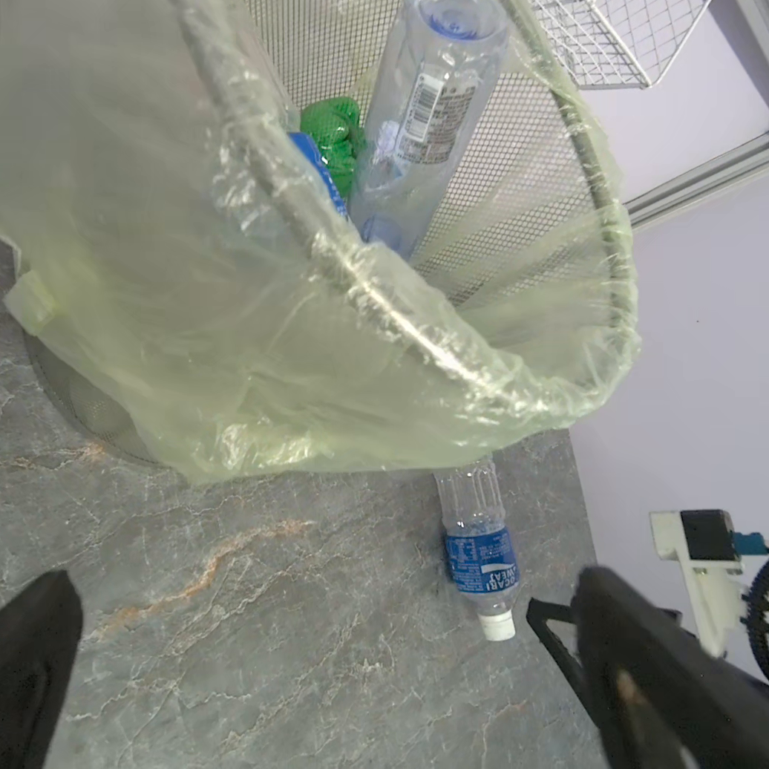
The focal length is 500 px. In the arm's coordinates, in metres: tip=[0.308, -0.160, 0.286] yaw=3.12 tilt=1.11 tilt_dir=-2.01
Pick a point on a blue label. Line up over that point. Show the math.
Blue label: pixel (482, 557)
Going straight down, the gripper lands at: (3, 609)
Error right in the image ≈ 0.381 m
Error up in the image ≈ 0.036 m
Image right, in the arm's axes = (cos(yaw), sin(yaw)) = (cos(3.12), sin(3.12)) = (-1.000, 0.022)
Image up, in the arm's axes = (-sin(yaw), cos(yaw)) = (-0.022, -1.000)
Move = error right × image right + error up × image up = 0.381 × (-1.000, 0.022) + 0.036 × (-0.022, -1.000) = (-0.382, -0.028) m
Target = tip + move = (0.308, -0.160) + (-0.382, -0.028) = (-0.074, -0.188) m
Distance to move = √((-0.382)² + (-0.028)²) = 0.383 m
Already lined up (within 0.02 m)? 0.383 ≥ 0.02, so no
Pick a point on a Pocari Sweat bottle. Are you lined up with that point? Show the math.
Pocari Sweat bottle: pixel (473, 511)
Going straight down, the gripper lands at: (3, 609)
Error right in the image ≈ 0.374 m
Error up in the image ≈ 0.074 m
Image right, in the arm's axes = (cos(yaw), sin(yaw)) = (cos(3.12), sin(3.12)) = (-1.000, 0.022)
Image up, in the arm's axes = (-sin(yaw), cos(yaw)) = (-0.022, -1.000)
Move = error right × image right + error up × image up = 0.374 × (-1.000, 0.022) + 0.074 × (-0.022, -1.000) = (-0.376, -0.066) m
Target = tip + move = (0.308, -0.160) + (-0.376, -0.066) = (-0.068, -0.226) m
Distance to move = √((-0.376)² + (-0.066)²) = 0.382 m
Lined up (within 0.02 m)? 0.382 ≥ 0.02, so no
